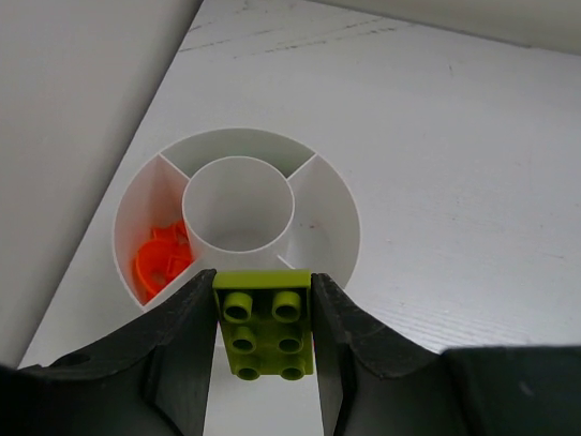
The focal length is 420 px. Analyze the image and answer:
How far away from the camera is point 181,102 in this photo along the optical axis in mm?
413

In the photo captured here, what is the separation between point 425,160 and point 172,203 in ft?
0.797

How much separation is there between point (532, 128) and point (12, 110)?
1.504 feet

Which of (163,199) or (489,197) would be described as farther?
(489,197)

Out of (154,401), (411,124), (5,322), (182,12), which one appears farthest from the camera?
(182,12)

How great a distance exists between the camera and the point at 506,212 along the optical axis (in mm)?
385

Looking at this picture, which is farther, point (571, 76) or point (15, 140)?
point (571, 76)

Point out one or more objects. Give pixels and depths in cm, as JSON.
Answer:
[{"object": "round white bowl", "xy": [237, 134], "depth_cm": 28.6}, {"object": "lime lego", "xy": [264, 326], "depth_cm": 14.1}]

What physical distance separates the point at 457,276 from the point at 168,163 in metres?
0.246

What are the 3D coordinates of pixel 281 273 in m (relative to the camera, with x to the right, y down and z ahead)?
(-0.003, 0.018, 0.137)

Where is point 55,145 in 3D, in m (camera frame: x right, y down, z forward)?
(-0.166, -0.051, 0.292)

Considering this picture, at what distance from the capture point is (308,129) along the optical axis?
0.412 m

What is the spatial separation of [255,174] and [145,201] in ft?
0.270

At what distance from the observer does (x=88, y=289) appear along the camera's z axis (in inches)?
12.37

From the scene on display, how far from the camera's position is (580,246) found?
374 mm

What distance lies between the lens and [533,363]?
0.033 metres

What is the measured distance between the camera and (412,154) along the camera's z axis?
1.337 feet

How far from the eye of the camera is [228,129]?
28.1cm
